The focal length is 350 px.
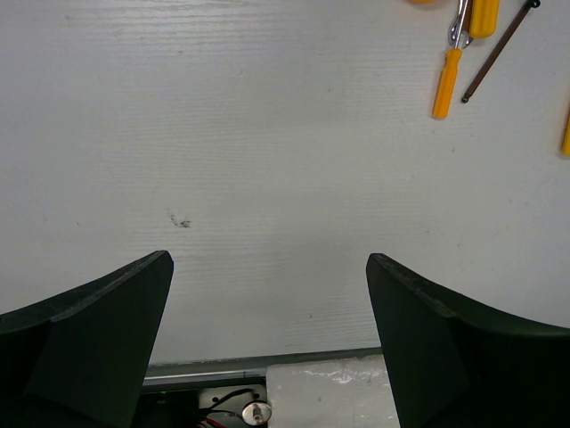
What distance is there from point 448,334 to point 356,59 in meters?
0.235

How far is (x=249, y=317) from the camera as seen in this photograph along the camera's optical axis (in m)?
0.319

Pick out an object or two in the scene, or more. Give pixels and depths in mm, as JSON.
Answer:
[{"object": "dark hex key", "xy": [498, 48], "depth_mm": 267}, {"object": "orange screwdriver", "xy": [446, 86], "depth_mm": 266}]

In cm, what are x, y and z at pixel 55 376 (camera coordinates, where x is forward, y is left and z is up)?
(7.4, 4.9, -3.4)

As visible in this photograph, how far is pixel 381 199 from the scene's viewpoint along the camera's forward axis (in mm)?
297

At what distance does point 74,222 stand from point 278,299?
18.2cm

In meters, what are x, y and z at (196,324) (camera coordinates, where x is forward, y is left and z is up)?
(0.316, 0.077, -0.095)

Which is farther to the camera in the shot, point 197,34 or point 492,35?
point 492,35

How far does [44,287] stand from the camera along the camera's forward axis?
290 millimetres

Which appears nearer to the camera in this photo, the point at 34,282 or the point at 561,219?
the point at 34,282

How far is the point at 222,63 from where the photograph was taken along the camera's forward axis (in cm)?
25.2

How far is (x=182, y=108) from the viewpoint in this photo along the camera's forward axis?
25.9 cm

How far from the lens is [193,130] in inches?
10.40

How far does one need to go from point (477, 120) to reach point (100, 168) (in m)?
0.305

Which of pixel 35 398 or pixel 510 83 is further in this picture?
pixel 510 83

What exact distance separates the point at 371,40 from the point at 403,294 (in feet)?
0.720

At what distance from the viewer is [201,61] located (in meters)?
0.250

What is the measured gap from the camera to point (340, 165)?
0.284 meters
